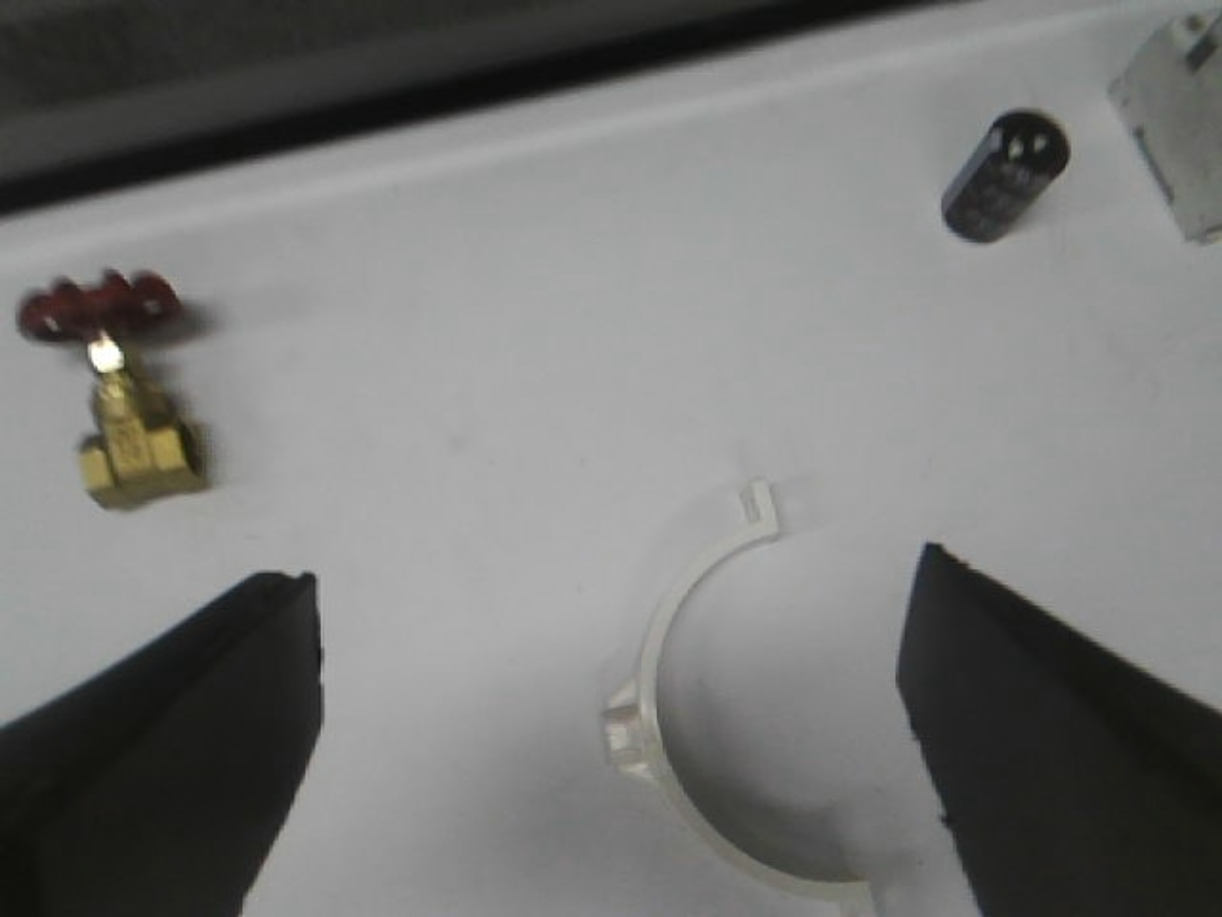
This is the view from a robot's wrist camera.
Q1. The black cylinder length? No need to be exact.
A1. 5 centimetres

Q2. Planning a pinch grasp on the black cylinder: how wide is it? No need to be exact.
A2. 3 centimetres

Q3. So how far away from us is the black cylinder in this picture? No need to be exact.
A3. 33 centimetres

